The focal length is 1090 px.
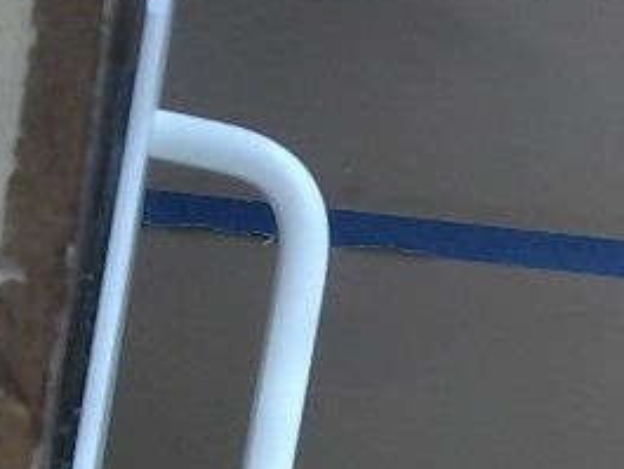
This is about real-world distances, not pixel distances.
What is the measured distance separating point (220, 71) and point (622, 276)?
11.9cm

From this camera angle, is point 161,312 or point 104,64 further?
point 161,312

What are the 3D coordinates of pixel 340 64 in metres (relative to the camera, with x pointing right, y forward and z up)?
(0.008, 0.292, 0.044)

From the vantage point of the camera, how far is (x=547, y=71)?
0.939 feet

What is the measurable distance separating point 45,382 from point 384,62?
0.146m

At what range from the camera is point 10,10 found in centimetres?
22.6

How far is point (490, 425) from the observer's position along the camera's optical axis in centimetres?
28.6

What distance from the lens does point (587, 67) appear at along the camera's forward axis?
28.5 centimetres

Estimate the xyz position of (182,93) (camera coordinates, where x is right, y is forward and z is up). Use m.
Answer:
(-0.034, 0.296, 0.037)

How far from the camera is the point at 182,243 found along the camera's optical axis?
29.6 centimetres

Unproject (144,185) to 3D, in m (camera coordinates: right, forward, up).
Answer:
(-0.044, 0.296, 0.013)

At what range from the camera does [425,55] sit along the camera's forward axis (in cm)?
29.0

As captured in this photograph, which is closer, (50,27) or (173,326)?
(50,27)

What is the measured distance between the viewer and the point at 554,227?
0.936 ft

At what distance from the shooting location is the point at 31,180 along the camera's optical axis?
185 mm

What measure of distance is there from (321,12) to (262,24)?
0.62 inches

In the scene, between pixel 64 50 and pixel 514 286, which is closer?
pixel 64 50

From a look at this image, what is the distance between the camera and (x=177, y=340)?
0.295 m

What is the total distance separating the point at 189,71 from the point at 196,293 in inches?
2.29

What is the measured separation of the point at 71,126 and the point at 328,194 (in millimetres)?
119

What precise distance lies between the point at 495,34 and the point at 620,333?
85mm
